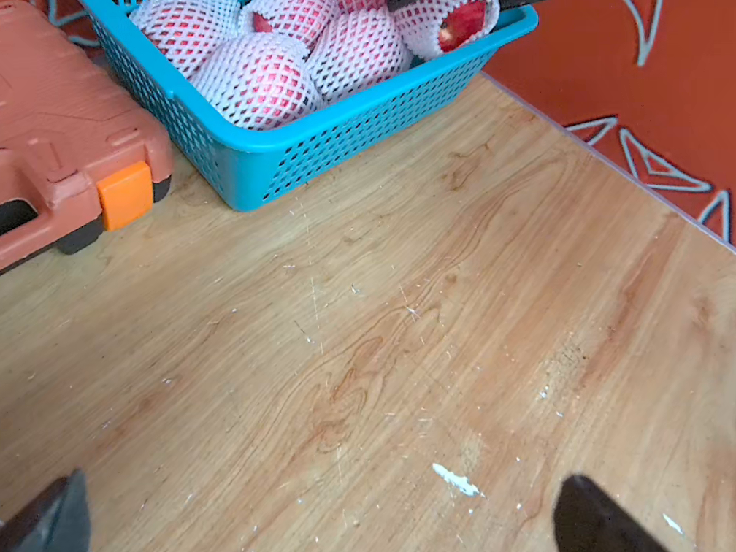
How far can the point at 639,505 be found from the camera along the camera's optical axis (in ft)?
1.082

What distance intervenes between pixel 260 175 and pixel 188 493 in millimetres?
175

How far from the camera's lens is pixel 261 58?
0.337 metres

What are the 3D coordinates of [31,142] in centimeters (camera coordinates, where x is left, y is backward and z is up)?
(19.8, -26.7, 7.3)

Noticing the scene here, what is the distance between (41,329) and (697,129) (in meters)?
0.630

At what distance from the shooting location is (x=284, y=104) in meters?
0.347

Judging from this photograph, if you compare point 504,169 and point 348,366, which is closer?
point 348,366

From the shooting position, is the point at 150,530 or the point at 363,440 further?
the point at 363,440

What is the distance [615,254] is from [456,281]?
167mm

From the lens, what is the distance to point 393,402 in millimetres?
316

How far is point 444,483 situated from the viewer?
0.299 metres

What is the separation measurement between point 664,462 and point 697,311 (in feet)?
0.492

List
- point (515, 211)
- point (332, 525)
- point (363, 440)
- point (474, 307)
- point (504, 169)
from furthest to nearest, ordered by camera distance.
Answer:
point (504, 169), point (515, 211), point (474, 307), point (363, 440), point (332, 525)

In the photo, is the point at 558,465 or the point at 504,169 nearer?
the point at 558,465

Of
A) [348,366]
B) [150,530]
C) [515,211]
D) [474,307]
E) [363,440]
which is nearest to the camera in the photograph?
[150,530]

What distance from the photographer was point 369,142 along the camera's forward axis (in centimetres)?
41.3

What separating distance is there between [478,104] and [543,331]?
0.255 metres

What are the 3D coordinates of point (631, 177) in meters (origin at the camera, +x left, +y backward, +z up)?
(-0.315, -0.615, 0.115)

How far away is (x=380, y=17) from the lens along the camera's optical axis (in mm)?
388

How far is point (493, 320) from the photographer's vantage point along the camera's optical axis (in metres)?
0.374

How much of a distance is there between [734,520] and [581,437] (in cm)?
10.0

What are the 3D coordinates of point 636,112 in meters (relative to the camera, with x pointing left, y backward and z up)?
(-0.302, -0.573, 0.176)

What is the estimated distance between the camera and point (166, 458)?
0.259 metres
